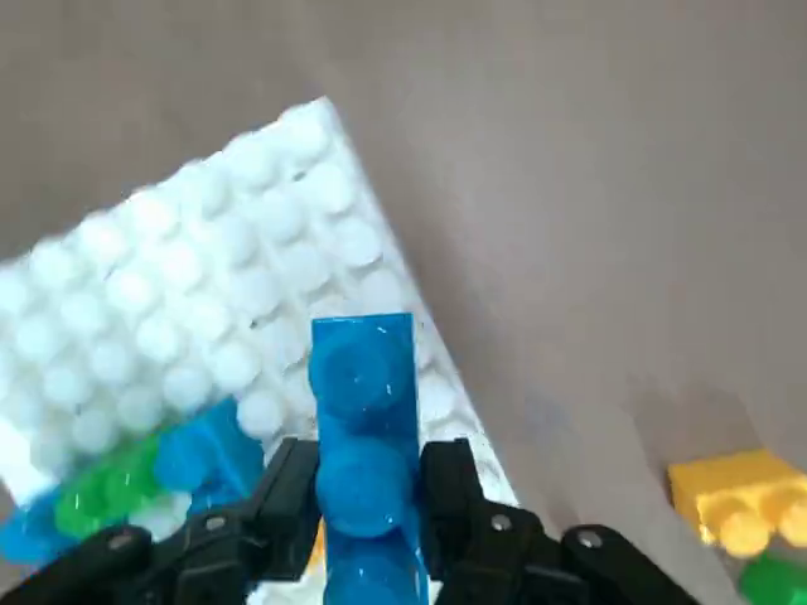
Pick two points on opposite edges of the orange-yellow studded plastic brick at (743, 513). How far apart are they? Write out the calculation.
Physical size ~ 6.2 cm
Edges: (734, 455), (750, 555)
Size in pixels = sqrt((750 - 734)**2 + (555 - 455)**2) = 101 px
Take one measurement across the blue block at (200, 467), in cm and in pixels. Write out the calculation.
Physical size ~ 5.1 cm
Edges: (165, 488), (251, 438)
Size in pixels = sqrt((251 - 165)**2 + (488 - 438)**2) = 99 px
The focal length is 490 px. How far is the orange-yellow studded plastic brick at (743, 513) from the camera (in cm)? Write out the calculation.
Depth = focal length * physical size / size in pixels = 490 * 6.2 / 101 = 30.1 cm
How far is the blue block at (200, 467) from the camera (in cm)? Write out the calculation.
Depth = focal length * physical size / size in pixels = 490 * 5.1 / 99 = 25.2 cm
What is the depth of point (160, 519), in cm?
29.2
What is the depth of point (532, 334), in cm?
30.1
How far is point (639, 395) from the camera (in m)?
0.31
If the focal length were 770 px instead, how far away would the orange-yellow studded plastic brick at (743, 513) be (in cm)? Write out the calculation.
Depth = focal length * physical size / size in pixels = 770 * 6.2 / 101 = 47.3 cm
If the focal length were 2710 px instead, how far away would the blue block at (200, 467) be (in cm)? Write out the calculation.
Depth = focal length * physical size / size in pixels = 2710 * 5.1 / 99 = 139.6 cm
